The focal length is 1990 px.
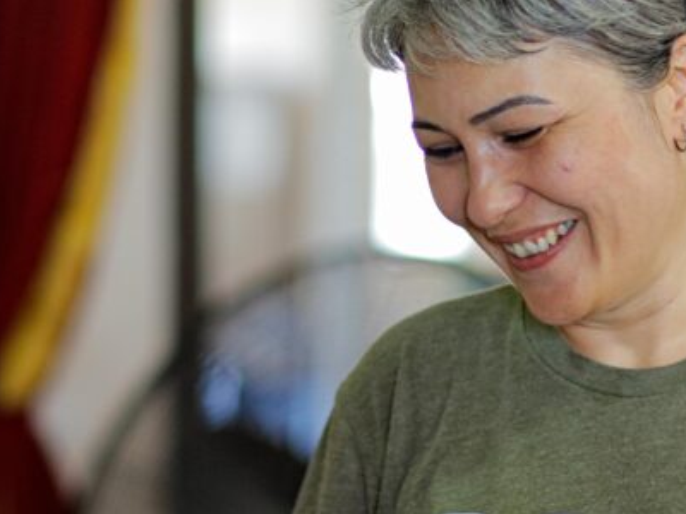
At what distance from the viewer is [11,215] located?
3.62m

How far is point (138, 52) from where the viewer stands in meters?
3.86

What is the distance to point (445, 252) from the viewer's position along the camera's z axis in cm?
701

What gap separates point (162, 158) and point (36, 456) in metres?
0.66

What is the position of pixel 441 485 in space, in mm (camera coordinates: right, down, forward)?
(75, 174, 1518)

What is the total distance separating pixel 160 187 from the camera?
3940 mm

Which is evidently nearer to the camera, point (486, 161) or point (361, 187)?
point (486, 161)

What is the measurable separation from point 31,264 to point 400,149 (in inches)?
143

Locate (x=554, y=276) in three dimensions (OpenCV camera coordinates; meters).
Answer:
(0.16, 0.01, 1.49)

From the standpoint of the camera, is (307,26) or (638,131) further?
(307,26)

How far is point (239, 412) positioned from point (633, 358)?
214 centimetres

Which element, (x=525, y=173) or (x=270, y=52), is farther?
(x=270, y=52)

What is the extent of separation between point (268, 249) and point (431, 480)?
5.61 m

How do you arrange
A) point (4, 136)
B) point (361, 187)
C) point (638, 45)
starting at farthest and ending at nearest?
1. point (361, 187)
2. point (4, 136)
3. point (638, 45)

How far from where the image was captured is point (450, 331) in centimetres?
162

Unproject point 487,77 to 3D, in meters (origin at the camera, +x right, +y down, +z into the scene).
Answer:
(0.10, -0.13, 1.45)

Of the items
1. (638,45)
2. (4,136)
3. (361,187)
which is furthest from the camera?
(361,187)

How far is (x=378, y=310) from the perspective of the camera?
11.4 feet

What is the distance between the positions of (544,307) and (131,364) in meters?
2.52

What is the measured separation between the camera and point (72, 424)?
12.8 ft

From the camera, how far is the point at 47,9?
364cm

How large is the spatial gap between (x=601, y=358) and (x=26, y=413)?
2278mm

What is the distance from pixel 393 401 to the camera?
1598mm
